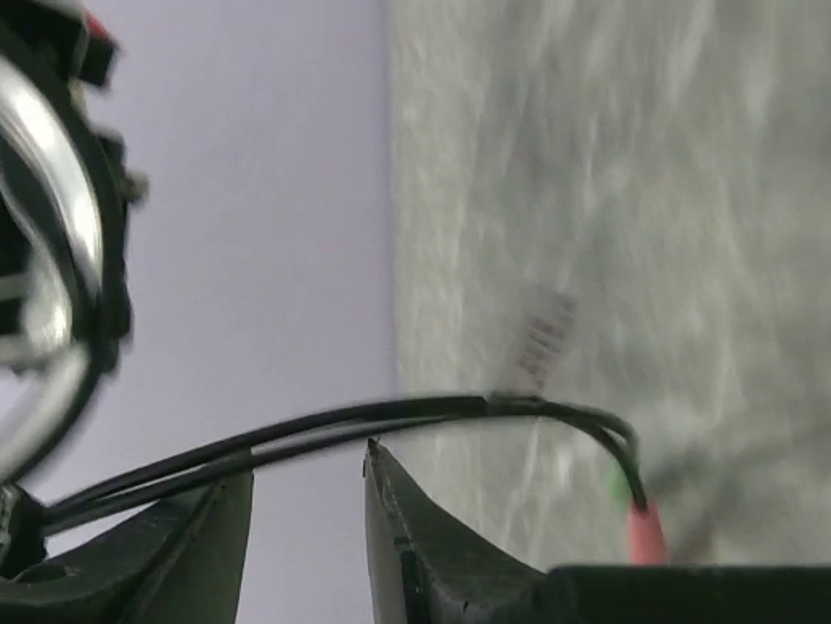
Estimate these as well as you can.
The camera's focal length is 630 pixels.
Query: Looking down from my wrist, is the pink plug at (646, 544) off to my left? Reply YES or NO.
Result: NO
